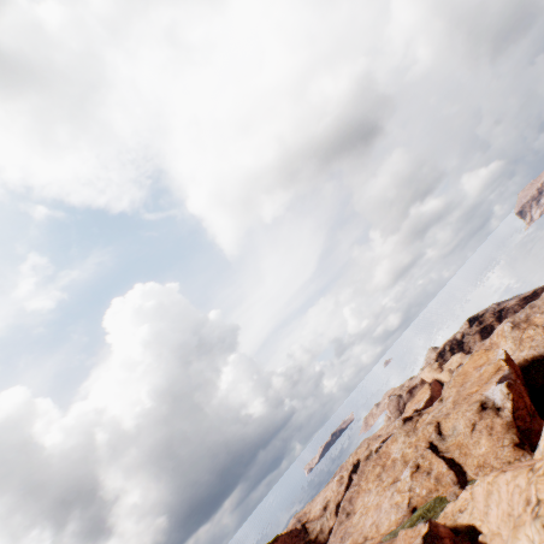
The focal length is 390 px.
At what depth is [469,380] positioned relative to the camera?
52.7m

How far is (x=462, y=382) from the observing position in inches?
2128

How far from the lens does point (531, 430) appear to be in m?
34.3

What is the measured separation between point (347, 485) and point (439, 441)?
125 feet

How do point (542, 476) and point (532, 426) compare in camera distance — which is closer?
point (542, 476)

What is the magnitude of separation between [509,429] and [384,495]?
767 inches

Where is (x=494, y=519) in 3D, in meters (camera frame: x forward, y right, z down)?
(22.37, 14.39, 16.05)

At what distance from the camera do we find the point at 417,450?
45.5m

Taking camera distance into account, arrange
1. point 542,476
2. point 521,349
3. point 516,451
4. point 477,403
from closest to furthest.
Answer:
point 542,476 < point 516,451 < point 477,403 < point 521,349

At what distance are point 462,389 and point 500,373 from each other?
25.9 ft

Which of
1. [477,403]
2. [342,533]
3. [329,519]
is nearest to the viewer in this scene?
[477,403]

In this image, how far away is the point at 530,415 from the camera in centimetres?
3550

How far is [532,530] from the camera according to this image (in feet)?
58.8

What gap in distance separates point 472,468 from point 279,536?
42354mm

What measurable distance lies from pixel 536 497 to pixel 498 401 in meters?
21.6

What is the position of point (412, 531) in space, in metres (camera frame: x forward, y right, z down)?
(27.73, 11.15, 20.60)

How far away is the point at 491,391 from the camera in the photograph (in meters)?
40.2

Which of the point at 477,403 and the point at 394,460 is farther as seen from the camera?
the point at 394,460

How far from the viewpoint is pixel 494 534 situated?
70.1ft

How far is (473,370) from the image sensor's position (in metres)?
53.8

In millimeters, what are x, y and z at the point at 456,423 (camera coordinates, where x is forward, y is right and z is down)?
(43672, 22634, 18612)

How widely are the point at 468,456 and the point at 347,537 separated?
18.7 m

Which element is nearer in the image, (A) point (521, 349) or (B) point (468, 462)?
(B) point (468, 462)
